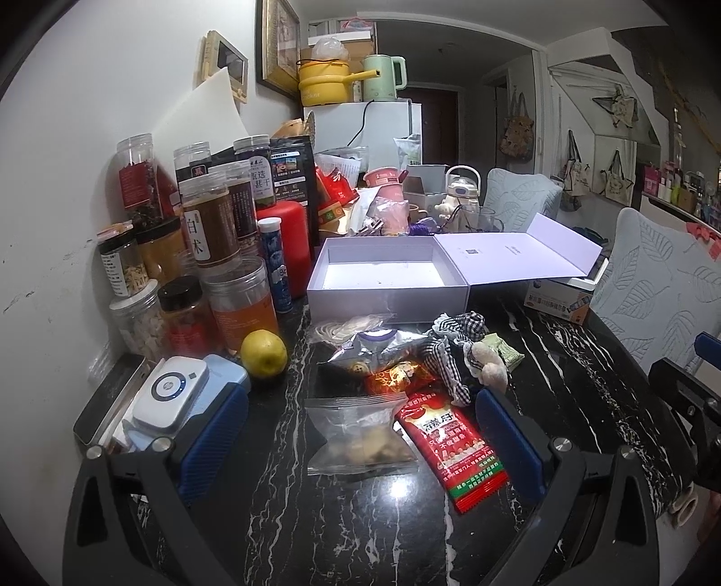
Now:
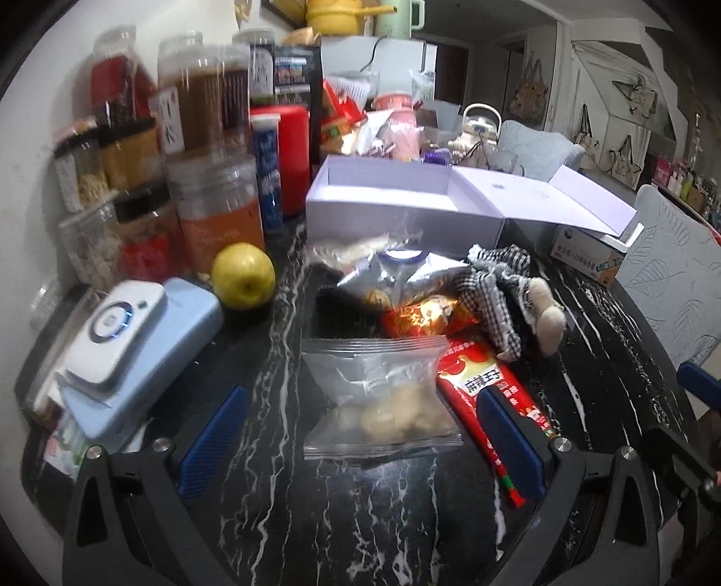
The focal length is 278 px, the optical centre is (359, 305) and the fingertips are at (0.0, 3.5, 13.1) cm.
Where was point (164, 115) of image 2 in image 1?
[191, 230]
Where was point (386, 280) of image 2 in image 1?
[366, 354]
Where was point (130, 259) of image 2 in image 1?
[174, 338]
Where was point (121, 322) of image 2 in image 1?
[178, 387]
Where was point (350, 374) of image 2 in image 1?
[335, 420]
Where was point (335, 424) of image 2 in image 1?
[326, 453]
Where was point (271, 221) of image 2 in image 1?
[282, 304]
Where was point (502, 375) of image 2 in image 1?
[455, 417]
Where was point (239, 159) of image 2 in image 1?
[252, 261]
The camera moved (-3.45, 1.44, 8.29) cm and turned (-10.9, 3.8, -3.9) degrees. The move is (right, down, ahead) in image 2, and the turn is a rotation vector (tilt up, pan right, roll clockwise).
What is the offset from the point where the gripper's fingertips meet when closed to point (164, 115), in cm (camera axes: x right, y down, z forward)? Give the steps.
Same point in image 1: (191, 230)
Lens distortion: too large to triangulate
Depth ≈ 14.6 cm
Right of the camera ≈ -16.2 cm
Down from the camera ≈ -15.8 cm
From the fingertips = (right, down, depth) − fingertips = (-16.2, -15.8, 14.6) − (0.0, 3.5, 13.1) = (-16.2, -19.3, 1.5) cm
Would the fingertips close on that exact spot? no
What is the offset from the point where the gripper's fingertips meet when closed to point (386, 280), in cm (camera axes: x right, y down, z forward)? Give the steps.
Same point in image 1: (366, 354)
Lens distortion: small
Without the rotation = (366, 354) rotated by (10.9, -3.8, 3.9) degrees = (346, 300)
Disparity in x = 346 − 386 = -40 px
Pixels from centre = 346 − 359 = -13 px
Depth = (focal length × move right − pixels from centre × move ahead) / disparity = (278 × (-3.45) − (-13) × 8.29) / (-40) = (-959.1 − (-107.77)) / (-40) = -851.33 / (-40) = 21.3 cm
Right of the camera = (x − centre x) × depth / focal length = (386 − 359) × 21.3 / 278 = 2.1 cm
Down from the camera = (y − centre y) × depth / focal length = (280 − 305) × 21.3 / 278 = -1.9 cm
From the fingertips = (right, down, depth) − fingertips = (2.1, -1.9, 21.3) − (0.0, 3.5, 13.1) = (2.1, -5.4, 8.2) cm
Would the fingertips close on that exact spot? no
